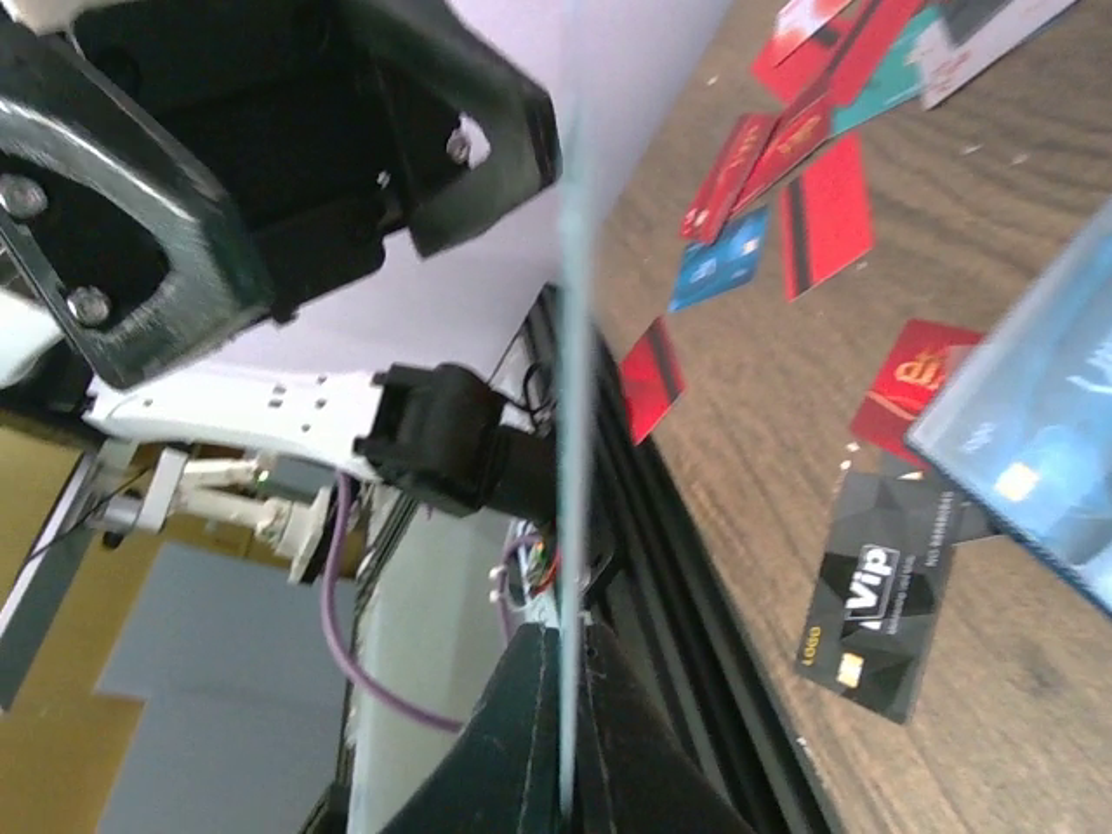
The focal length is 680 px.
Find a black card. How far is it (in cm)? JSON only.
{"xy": [890, 546], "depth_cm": 25.5}
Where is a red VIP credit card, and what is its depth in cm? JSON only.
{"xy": [909, 381], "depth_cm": 27.3}
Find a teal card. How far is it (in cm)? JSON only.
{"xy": [893, 86], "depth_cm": 34.1}
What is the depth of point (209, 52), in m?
0.138
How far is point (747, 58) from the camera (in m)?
0.497
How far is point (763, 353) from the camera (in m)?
0.364
